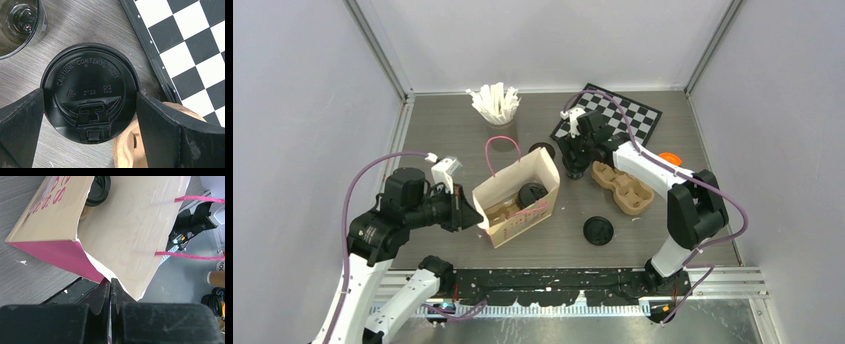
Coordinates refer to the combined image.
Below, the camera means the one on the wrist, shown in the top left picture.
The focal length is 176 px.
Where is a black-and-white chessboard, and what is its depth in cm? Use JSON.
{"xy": [208, 34], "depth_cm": 22.2}
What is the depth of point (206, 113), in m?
0.238
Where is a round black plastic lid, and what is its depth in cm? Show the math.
Position in the image: (88, 81)
Opposite edges: (83, 43), (99, 143)
Apparent size = sqrt((99 - 83)**2 + (143 - 43)**2) = 101 px
Real size ~ 8.2 cm
Distance from the camera = focal length * real size / apparent size = 176 * 8.2 / 101 = 14.3 cm
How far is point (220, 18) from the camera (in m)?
0.219
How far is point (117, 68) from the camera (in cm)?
14.0
